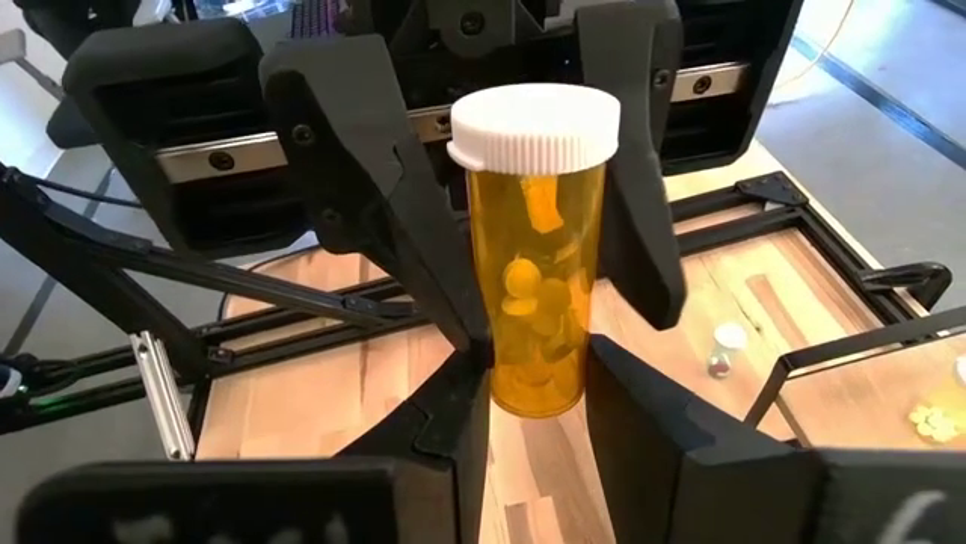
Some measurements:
Check the wrist cam and decide if the hand goes up or down to aim at the yellow medicine bottle at [535, 129].
=> up
